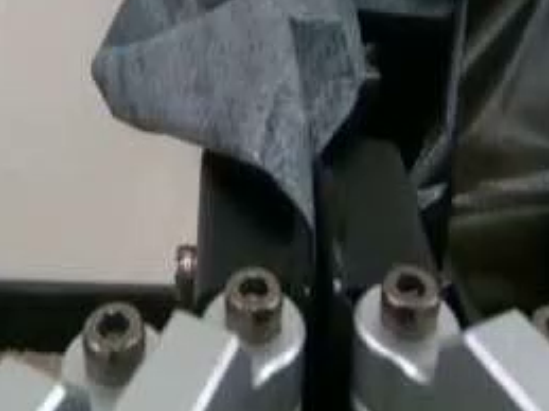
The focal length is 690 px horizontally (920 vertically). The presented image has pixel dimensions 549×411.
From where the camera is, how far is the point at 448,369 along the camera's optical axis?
8.3 centimetres

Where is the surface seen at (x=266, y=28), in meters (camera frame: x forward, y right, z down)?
(0.116, -0.002, -0.023)

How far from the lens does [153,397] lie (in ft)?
0.246

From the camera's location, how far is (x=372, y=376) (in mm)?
90

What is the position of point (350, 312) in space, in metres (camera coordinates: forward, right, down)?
(0.096, 0.010, 0.011)

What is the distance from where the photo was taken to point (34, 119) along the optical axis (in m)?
0.559

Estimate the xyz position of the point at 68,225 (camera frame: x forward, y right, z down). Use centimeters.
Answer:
(60.2, -18.4, 1.3)

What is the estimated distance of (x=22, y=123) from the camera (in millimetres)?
559

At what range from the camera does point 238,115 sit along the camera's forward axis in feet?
0.368

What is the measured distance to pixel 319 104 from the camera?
0.116 m

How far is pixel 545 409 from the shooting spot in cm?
7.2

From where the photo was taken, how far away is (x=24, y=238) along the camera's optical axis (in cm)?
59.9
